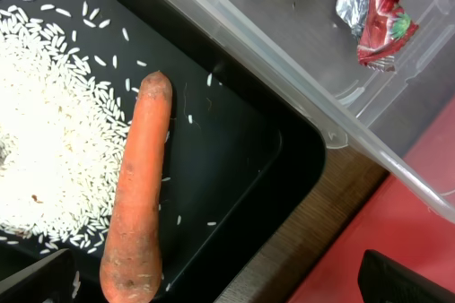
Looking down the gripper's axis, the fingertips are behind the carrot seen at (131, 264) by 5.5 cm.
From the current fingertip position, the red wrapper seen at (390, 28) is reached by moving 9.3 cm to the right, 6.9 cm up and 10.2 cm forward.
To point straight at the carrot seen at (131, 264), the robot's hand shifts in its camera picture down.
The forward distance from the fingertips along the gripper's pointing direction to the black tray seen at (247, 155) is 10.8 cm.
Aligning the TCP with the black tray seen at (247, 155) requires a shift to the right.
Compared with the fingertips, the carrot seen at (131, 264) sits off to the side by 5.2 cm to the left.
